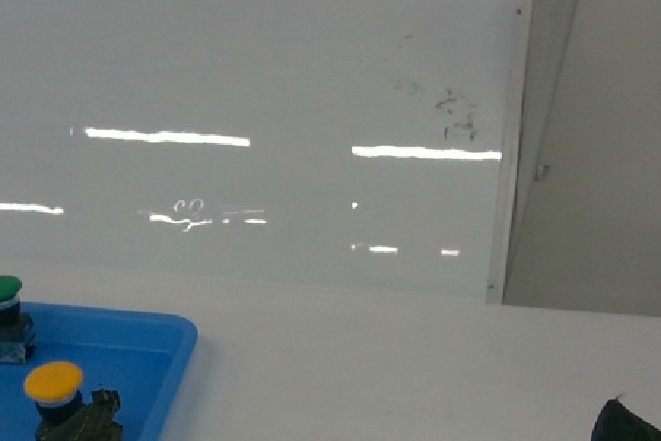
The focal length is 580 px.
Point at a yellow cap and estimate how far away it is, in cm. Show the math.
Location: (54, 381)
Endpoints: (36, 400), (72, 364)
Size in the image = sqrt((72 - 36)^2 + (400 - 364)^2) = 51 px
Actual size ≈ 3.5 cm
Depth = focal length * actual size / size in the image = 580 * 3.5 / 51 = 39.8 cm
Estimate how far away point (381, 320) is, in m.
0.633
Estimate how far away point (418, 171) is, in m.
0.679
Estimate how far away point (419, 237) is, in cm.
69.0
